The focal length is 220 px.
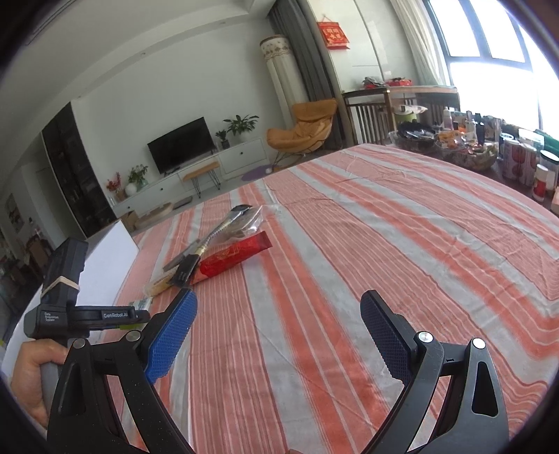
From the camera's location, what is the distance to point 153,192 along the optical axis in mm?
2598

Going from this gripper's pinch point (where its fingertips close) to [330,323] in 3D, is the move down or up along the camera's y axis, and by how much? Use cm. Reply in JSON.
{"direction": "down", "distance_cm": 5.5}

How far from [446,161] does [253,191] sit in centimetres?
61.9

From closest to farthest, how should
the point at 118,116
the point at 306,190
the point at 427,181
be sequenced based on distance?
the point at 427,181, the point at 306,190, the point at 118,116

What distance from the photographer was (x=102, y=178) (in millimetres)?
2335

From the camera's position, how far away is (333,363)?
158 millimetres

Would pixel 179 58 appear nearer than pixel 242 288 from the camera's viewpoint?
No

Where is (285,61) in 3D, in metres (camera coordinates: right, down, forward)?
(0.110, -2.140, 2.102)

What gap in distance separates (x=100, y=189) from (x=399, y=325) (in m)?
3.557

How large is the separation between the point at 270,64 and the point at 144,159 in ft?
7.078

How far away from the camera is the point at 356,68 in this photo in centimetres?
189.8

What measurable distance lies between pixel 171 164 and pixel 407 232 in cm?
303.1

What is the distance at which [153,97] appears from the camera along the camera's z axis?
7.167 ft

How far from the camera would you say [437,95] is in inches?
70.17

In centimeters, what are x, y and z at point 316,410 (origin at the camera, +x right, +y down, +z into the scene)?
(3.1, 14.2, 12.5)

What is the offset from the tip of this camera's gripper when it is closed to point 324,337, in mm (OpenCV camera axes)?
(45, 65, 54)

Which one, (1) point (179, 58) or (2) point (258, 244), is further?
(1) point (179, 58)

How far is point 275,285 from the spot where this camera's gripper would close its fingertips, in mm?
138

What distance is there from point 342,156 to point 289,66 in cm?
239.8

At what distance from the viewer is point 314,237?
0.323 m

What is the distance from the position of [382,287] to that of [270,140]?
2101 mm

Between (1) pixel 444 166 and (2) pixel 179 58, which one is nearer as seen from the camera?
(1) pixel 444 166

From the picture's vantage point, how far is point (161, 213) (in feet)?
8.002

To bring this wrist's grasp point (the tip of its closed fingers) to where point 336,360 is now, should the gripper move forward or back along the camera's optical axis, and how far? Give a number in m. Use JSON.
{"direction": "forward", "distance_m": 0.029}

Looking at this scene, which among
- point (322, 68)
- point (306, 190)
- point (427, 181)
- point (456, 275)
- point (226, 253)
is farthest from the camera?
point (322, 68)

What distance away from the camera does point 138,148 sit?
241.8 cm

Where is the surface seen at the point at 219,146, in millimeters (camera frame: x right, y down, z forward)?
(-782, -1154, 2736)
